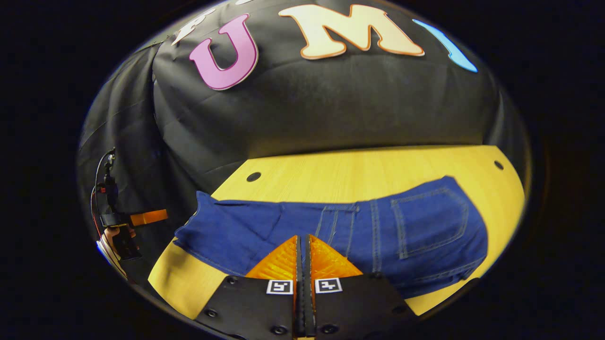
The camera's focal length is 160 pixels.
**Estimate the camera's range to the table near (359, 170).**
36.2 centimetres

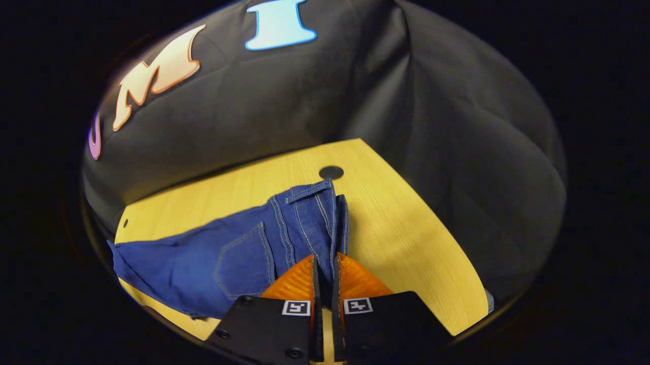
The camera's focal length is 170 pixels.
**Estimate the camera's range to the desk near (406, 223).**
23.6 centimetres

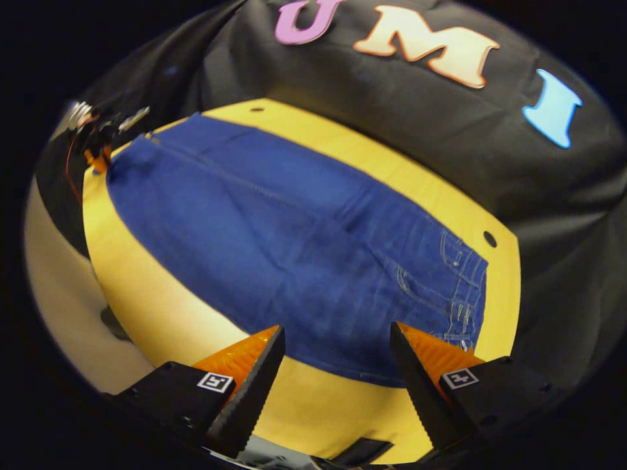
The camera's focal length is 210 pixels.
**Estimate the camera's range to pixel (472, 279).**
27.9 centimetres

